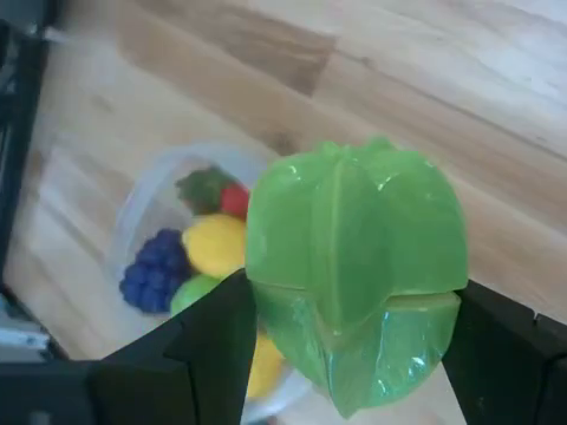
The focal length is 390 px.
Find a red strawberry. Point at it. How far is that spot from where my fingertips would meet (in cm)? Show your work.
Where the fingertips would meet: at (343, 280), depth ≈ 10.9 cm
Red strawberry: at (235, 196), depth ≈ 24.6 cm
Ahead = object depth - fingertip depth = 24.6 - 10.9 = 13.7 cm
Right of the fingertips ≈ -5.6 cm
Down from the fingertips ≈ -3.0 cm
Total distance = √(ahead² + right² + down²) = √(13.7² + (-5.6)² + (-3.0)²) = 15.1 cm
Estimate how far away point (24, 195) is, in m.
0.42
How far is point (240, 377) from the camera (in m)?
0.08
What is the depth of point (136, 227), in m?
0.34
